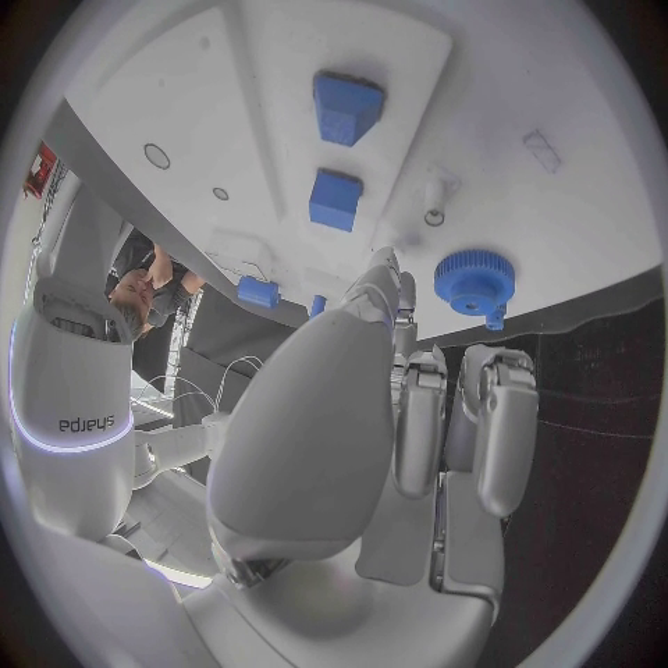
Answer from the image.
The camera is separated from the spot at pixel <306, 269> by 19.7 cm.
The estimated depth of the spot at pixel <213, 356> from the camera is 116.9 cm.
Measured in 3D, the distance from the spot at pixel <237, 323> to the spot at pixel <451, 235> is 135.4 cm.
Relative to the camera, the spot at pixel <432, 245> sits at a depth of 10.7 cm.
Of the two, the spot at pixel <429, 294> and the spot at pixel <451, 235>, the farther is the spot at pixel <429, 294>.
